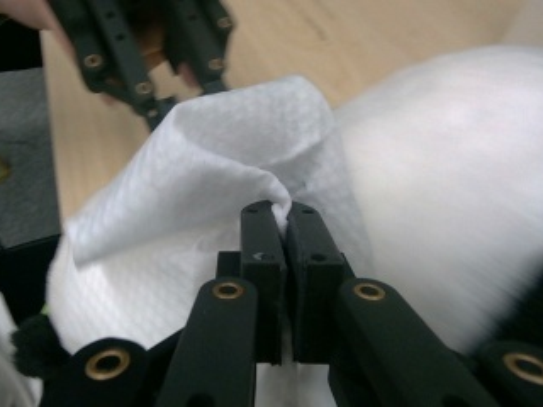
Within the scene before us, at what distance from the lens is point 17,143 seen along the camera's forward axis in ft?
3.78

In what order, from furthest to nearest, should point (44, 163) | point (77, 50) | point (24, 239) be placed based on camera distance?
point (44, 163)
point (24, 239)
point (77, 50)

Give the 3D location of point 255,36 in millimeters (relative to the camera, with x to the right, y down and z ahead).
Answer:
(-16, -165, 363)

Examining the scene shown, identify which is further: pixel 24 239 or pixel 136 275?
pixel 24 239

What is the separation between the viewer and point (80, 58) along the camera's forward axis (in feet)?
0.48

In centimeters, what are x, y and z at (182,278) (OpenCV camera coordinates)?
(-2.9, 2.5, 11.9)

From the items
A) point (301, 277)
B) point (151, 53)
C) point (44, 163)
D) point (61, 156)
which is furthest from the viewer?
point (44, 163)

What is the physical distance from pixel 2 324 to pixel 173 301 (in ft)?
0.88

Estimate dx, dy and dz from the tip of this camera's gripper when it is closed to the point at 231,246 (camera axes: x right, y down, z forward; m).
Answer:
(-0.011, 0.007, 0.001)

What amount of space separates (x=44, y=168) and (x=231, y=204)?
1.22 metres

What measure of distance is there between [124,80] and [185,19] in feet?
0.13

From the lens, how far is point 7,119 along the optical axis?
3.968ft

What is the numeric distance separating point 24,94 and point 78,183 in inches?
52.56

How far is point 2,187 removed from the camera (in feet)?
3.46

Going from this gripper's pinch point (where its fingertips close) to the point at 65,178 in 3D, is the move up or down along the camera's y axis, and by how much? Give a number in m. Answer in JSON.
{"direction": "up", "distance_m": 0.025}

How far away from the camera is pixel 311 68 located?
0.34 metres

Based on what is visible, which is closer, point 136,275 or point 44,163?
point 136,275

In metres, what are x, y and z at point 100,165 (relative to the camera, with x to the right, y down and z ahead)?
(-0.131, -0.029, 0.272)

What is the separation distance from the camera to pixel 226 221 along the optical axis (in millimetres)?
115

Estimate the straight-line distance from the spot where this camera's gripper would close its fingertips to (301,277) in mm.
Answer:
39

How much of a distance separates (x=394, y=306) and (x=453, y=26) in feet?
1.28

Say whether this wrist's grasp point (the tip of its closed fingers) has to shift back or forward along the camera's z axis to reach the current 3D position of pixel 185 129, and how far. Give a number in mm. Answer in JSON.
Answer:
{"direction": "back", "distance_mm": 18}

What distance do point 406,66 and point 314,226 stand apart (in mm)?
297

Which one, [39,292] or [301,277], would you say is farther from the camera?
[39,292]

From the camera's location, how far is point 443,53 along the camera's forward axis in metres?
0.35

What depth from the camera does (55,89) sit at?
1.049 feet

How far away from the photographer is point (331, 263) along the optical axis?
0.242ft
